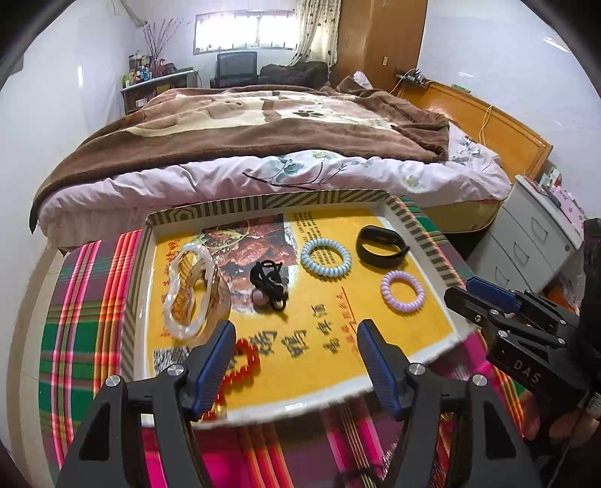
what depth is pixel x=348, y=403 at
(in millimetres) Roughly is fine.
160 mm
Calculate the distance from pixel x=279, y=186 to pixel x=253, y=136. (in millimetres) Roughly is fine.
249 mm
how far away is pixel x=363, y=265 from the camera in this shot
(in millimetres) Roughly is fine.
252 mm
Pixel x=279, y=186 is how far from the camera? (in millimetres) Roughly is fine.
506 mm
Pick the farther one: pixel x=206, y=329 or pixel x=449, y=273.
pixel x=449, y=273
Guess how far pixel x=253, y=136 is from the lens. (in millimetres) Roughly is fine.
612 mm
